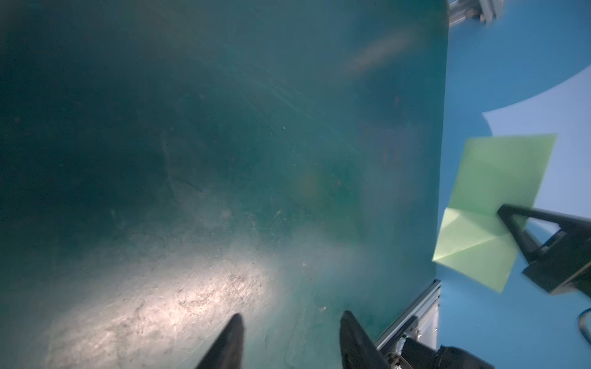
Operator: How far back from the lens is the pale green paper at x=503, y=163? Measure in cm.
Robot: 28.5cm
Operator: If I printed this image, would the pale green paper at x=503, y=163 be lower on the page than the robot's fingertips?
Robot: No
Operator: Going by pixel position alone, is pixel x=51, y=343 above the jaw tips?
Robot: No
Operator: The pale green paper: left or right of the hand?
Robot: Right
